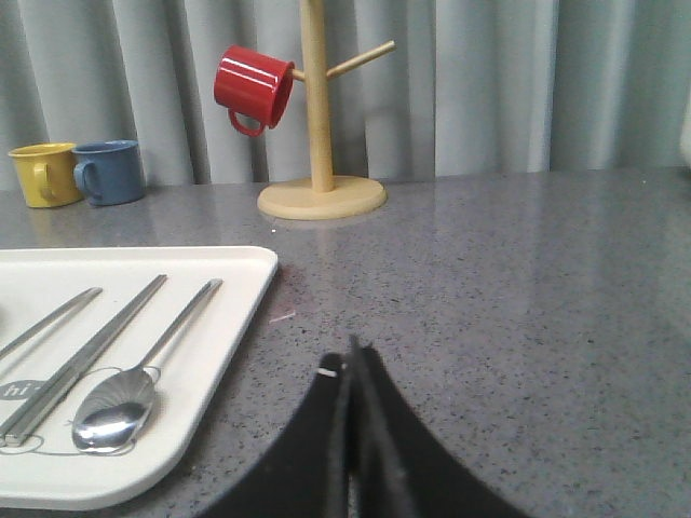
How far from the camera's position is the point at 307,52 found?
0.56 m

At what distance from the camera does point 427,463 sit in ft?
0.24

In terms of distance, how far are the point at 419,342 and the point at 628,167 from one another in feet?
1.69

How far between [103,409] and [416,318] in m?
0.19

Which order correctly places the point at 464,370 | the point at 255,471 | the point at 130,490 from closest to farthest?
1. the point at 255,471
2. the point at 130,490
3. the point at 464,370

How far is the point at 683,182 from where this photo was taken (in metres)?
0.62

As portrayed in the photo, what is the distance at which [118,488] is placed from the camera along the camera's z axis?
0.21 metres

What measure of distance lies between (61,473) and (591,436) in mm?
236

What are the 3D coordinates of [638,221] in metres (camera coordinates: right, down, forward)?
(0.275, -0.023, 0.498)

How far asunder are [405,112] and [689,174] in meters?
0.35

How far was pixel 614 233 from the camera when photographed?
474 mm

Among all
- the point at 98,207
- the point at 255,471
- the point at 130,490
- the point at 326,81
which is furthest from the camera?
the point at 98,207

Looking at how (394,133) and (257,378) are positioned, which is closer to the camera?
(257,378)

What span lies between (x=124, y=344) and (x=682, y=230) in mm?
463

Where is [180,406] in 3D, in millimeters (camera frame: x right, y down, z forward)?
(-83, 82, 275)

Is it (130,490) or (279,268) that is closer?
(130,490)

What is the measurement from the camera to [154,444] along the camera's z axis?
250 millimetres

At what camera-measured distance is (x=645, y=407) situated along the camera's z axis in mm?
257

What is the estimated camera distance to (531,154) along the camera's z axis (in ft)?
2.23

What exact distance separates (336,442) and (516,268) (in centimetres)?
36.4

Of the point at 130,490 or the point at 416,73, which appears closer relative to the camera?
the point at 130,490

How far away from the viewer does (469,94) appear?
650 millimetres

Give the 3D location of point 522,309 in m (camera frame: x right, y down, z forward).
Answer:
(0.119, 0.041, 0.353)
